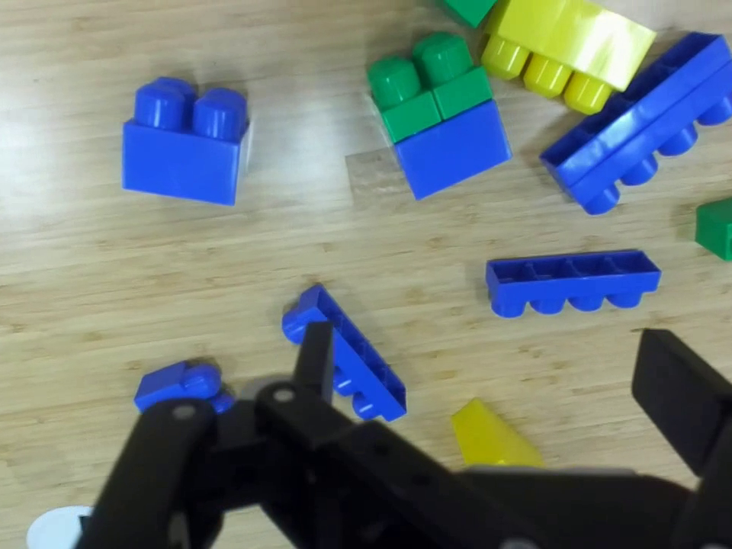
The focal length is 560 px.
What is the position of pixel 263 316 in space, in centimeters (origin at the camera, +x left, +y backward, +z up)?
(8.1, -44.5, -3.3)

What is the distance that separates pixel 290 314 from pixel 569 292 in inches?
8.41

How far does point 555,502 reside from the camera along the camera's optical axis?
3.45 inches

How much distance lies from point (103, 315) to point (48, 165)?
0.381 feet

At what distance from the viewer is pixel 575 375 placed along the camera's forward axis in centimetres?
50.2

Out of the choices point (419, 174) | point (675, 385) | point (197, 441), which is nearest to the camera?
point (197, 441)

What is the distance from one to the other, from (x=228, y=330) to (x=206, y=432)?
1.160ft

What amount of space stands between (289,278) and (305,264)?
1.7cm

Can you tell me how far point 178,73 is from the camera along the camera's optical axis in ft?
1.181

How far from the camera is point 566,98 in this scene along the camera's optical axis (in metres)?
0.366

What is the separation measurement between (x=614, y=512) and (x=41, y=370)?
46.6 centimetres

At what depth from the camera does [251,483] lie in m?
0.115

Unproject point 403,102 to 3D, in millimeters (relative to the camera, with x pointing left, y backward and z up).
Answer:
(-22, -323, 99)

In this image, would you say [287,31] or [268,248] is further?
[268,248]

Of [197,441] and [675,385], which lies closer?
[197,441]

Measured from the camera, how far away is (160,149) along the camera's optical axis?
12.87 inches

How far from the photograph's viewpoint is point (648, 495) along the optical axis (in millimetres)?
89

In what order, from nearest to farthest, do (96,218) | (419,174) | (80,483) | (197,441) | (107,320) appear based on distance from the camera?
(197,441) < (419,174) < (96,218) < (107,320) < (80,483)

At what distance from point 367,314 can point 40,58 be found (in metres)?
0.277

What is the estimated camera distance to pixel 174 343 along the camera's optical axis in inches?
17.64

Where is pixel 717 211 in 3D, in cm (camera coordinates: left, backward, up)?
(-27.0, -41.9, 4.8)

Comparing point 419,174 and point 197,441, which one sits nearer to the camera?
point 197,441

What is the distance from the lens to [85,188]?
388mm
